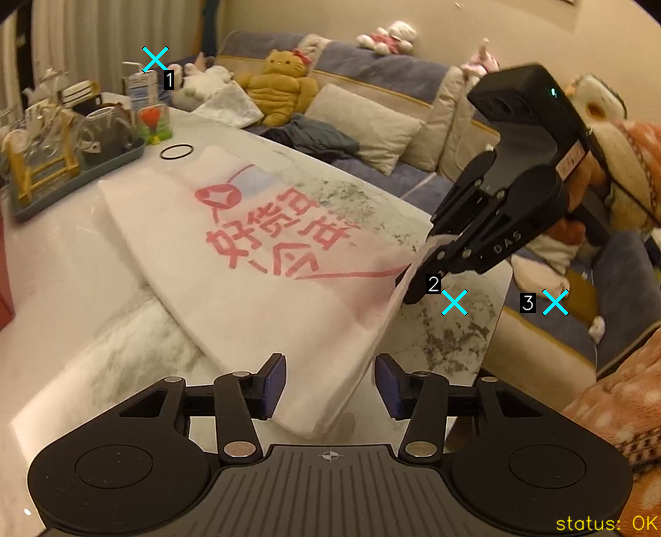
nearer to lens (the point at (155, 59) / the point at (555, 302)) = the point at (555, 302)
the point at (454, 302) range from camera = 264 millimeters
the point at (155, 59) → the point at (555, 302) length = 2544 millimeters
